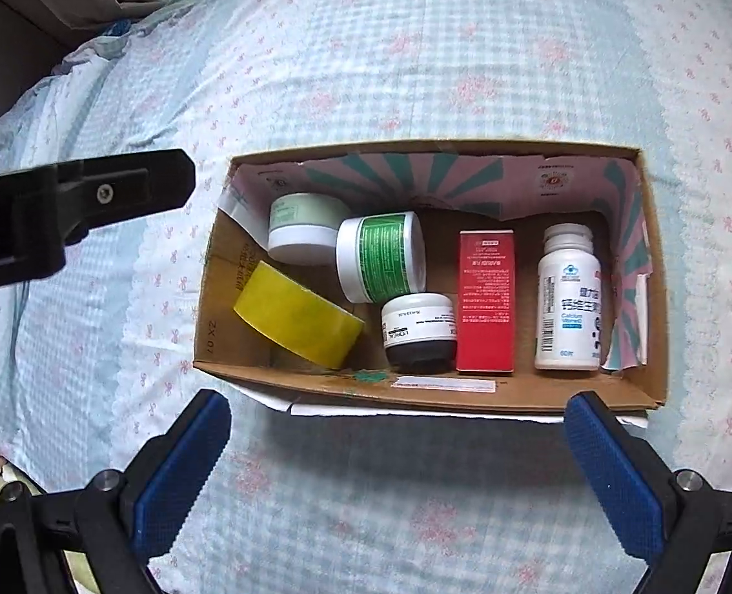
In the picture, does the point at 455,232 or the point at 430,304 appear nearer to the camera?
the point at 430,304

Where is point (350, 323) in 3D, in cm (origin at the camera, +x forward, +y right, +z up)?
(27.1, -1.0, -1.8)

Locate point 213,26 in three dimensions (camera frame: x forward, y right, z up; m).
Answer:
(0.488, -0.253, 0.423)

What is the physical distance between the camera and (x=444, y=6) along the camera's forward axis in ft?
1.156

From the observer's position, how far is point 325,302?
0.255 m

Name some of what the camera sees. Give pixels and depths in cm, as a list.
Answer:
- brown cardboard box (523, 393): 20.4 cm

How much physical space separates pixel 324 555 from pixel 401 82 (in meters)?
0.443

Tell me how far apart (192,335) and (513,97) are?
38.6 cm

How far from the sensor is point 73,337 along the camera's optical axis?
447mm

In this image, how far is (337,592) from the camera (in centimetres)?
27.3

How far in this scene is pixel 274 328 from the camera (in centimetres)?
25.1

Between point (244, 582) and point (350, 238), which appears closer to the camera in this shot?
point (350, 238)

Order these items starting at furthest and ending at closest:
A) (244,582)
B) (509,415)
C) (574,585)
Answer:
(244,582)
(574,585)
(509,415)

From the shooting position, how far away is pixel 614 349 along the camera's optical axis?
0.226 metres

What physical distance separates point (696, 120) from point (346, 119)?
0.344m

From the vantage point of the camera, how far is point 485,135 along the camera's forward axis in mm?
310

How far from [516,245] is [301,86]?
0.289m

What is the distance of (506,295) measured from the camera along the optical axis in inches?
9.68
